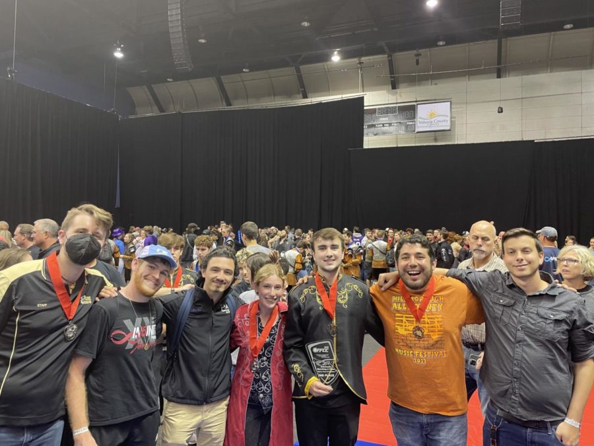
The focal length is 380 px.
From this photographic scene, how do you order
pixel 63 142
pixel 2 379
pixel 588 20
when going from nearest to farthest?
pixel 2 379 < pixel 588 20 < pixel 63 142

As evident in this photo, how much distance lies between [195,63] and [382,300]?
15037mm

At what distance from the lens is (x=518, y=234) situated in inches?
78.6

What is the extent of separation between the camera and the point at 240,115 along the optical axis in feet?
53.6

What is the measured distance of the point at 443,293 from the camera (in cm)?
209

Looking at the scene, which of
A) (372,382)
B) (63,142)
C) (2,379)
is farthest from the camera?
(63,142)

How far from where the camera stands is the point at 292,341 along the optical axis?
7.07 feet

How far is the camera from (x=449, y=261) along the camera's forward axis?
838 cm

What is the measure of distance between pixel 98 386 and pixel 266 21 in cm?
1322

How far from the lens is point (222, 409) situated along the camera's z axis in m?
2.13

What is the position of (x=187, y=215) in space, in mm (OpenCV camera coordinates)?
(-4911, -356, 17297)

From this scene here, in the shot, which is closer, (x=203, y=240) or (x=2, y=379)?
(x=2, y=379)

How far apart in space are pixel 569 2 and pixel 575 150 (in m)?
4.17

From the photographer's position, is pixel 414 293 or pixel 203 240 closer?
pixel 414 293

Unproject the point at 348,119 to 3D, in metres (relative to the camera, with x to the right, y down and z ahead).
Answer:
(1.91, -3.88, 14.40)

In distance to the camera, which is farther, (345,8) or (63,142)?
(63,142)

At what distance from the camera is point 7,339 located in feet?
5.25

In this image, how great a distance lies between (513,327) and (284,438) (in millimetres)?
1354

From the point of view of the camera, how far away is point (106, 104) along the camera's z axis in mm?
18094

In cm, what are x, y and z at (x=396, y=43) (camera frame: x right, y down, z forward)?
(356, -636, 1368)

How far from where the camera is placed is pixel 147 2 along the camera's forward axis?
39.7 feet

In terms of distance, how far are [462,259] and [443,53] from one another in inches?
344

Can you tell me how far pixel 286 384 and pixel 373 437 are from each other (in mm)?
1534
